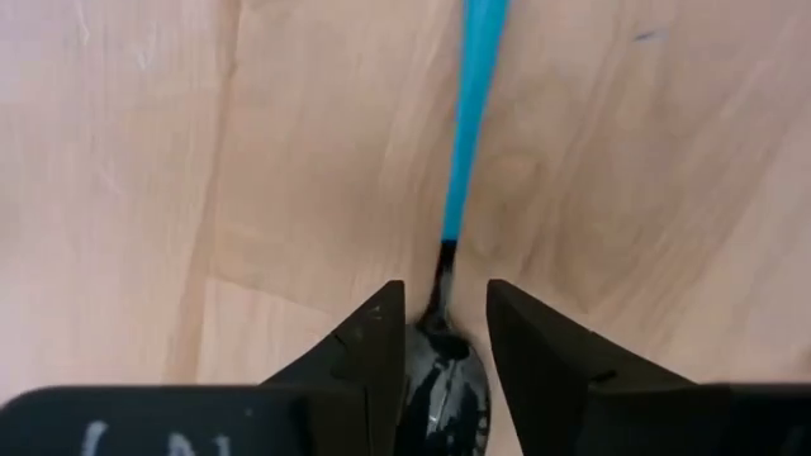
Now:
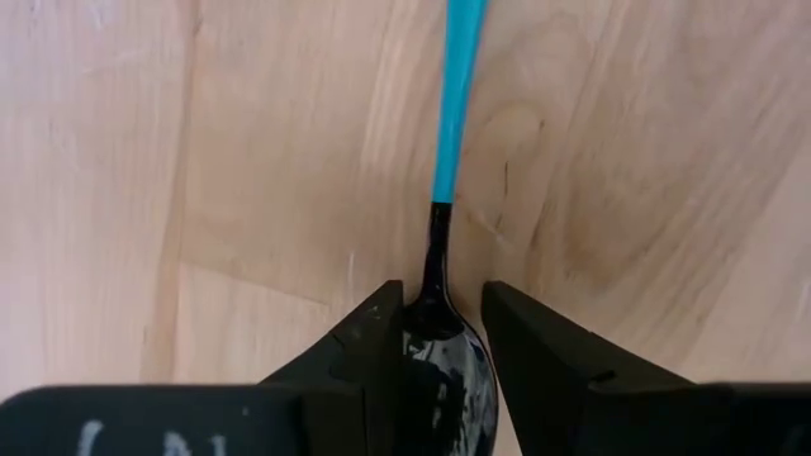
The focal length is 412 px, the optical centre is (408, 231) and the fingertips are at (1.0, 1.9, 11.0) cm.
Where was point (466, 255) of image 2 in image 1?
[468, 282]
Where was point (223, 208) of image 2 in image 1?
[249, 228]
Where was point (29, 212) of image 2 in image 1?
[69, 224]
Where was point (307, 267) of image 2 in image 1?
[324, 284]
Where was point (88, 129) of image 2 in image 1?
[126, 156]
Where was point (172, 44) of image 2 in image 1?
[208, 84]
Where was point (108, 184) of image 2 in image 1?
[143, 202]
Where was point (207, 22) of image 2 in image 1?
[241, 66]
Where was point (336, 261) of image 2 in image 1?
[350, 280]
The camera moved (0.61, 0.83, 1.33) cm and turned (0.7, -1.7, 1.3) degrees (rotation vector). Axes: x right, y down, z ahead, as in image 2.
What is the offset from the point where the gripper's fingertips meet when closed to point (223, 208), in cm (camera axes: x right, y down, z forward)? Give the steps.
Match in image 1: (249, 228)
Lens distortion: small
Corrected for the turn = (249, 228) rotated by (-0.7, 1.7, -1.3) degrees = (263, 236)
Disparity in x = 263 - 223 = 40 px
Pixels from centre = 263 - 408 = -145 px
Depth = (focal length * move right - pixels from centre * move ahead) / disparity = (412 * 0.61 - (-145) * 1.33) / 40 = (251.32 - (-192.85)) / 40 = 444.17 / 40 = 11.1 cm
Right of the camera = (x - centre x) * depth / focal length = (223 - 408) * 11.1 / 412 = -5.0 cm
Down from the camera = (y - centre y) * depth / focal length = (208 - 231) * 11.1 / 412 = -0.6 cm
From the fingertips = (right, down, depth) - fingertips = (-5.0, -0.6, 11.1) - (1.0, 1.9, 11.0) = (-6.0, -2.5, 0.1) cm
Between the fingers? no
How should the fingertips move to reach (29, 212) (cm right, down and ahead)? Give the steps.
Match in image 1: (69, 224)
Lens distortion: small
Corrected for the turn = (69, 224) rotated by (-0.7, 1.7, -1.3) degrees = (89, 237)
Disparity in x = 89 - 29 = 60 px
Pixels from centre = 89 - 408 = -319 px
Depth = (focal length * move right - pixels from centre * move ahead) / disparity = (412 * 0.61 - (-319) * 1.33) / 60 = (251.32 - (-424.27)) / 60 = 675.59 / 60 = 11.3 cm
Right of the camera: about -10.6 cm
Down from the camera: about -0.5 cm
From the fingertips = (right, down, depth) - fingertips = (-10.6, -0.5, 11.3) - (1.0, 1.9, 11.0) = (-11.6, -2.4, 0.3) cm
Between the fingers? no
